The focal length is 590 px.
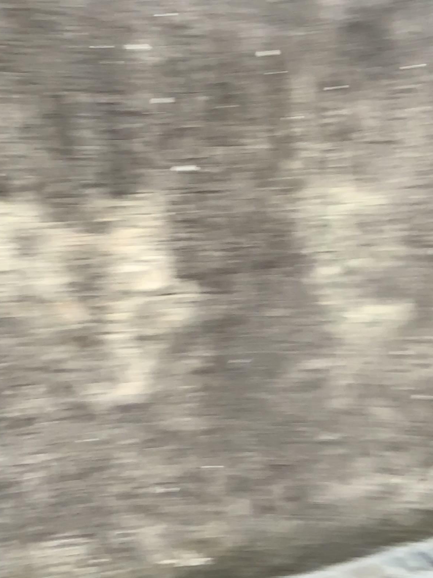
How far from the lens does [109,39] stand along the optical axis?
2.10 meters

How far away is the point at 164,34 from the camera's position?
2.18 m

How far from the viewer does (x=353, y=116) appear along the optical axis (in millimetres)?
2511

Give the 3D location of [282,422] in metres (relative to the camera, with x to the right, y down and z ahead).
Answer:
(0.26, 0.53, 2.35)

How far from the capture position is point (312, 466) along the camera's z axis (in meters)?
2.40

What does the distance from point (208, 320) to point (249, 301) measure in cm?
19

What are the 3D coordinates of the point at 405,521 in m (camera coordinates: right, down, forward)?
(0.84, 1.03, 2.60)

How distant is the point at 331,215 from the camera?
2460 millimetres

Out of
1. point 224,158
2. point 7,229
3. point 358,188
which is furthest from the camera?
point 358,188

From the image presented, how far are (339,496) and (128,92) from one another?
1812mm

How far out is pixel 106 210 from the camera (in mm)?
2094

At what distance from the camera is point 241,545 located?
7.46ft

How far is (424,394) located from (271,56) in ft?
5.29

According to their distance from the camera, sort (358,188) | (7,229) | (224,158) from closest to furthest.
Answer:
(7,229), (224,158), (358,188)

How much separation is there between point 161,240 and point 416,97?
4.53 feet

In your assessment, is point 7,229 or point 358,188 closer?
point 7,229

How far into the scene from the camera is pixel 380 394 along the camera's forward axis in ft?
8.35

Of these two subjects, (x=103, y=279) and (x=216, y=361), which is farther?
(x=216, y=361)

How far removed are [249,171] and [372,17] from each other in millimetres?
931

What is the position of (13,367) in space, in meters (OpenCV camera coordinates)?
(-0.67, 0.26, 1.96)

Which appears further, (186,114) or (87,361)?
(186,114)

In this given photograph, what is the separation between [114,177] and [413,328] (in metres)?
1.47

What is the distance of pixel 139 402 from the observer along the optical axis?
6.97 ft
